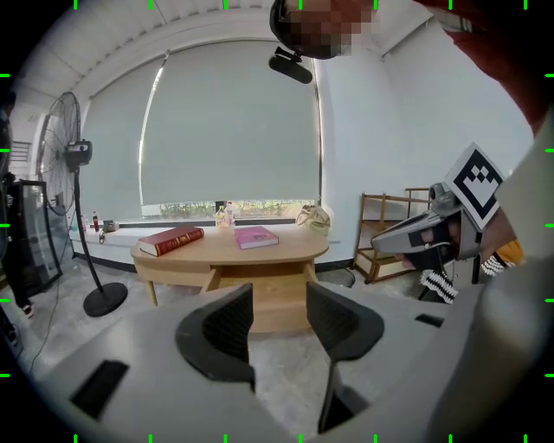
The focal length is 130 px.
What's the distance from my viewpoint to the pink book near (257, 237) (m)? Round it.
0.56 m
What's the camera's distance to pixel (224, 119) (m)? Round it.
0.91 m
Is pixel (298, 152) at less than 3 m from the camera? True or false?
true
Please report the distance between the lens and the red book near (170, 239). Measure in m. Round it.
0.46 m
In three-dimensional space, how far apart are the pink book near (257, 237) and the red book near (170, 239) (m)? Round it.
0.38 m
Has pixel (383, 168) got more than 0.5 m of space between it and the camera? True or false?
true
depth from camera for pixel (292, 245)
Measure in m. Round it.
0.55 m
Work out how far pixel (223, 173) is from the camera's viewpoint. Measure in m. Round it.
1.02 m
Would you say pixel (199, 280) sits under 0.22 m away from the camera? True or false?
false
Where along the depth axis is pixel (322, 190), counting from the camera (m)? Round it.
1.17 m
